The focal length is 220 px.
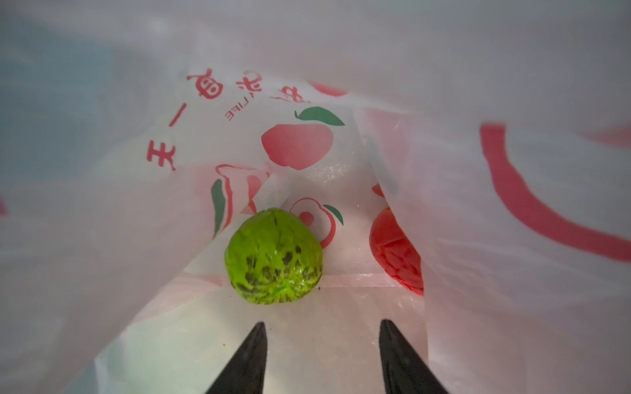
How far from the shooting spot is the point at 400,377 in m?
0.070

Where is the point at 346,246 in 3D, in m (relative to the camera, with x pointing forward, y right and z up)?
(0.196, 0.023, -0.035)

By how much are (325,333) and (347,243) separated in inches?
2.97

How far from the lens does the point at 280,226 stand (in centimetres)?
16.5

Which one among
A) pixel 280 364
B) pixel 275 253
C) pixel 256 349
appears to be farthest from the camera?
pixel 280 364

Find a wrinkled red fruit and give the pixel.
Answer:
(396, 251)

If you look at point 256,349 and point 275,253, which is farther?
point 275,253

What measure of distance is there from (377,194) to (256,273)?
0.116 metres

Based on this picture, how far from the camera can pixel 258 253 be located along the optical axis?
158 mm

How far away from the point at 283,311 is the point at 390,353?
0.145m

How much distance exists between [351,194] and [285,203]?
64 mm

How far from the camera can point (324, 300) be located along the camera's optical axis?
0.196 meters

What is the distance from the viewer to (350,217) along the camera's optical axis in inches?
7.79

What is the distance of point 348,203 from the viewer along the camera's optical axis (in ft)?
0.656

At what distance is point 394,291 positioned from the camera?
183 mm

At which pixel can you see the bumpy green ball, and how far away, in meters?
(273, 255), 0.158 meters

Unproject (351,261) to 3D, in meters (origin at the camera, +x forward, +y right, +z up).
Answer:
(0.193, 0.027, -0.046)

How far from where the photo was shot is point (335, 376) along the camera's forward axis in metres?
0.187

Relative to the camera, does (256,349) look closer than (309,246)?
Yes
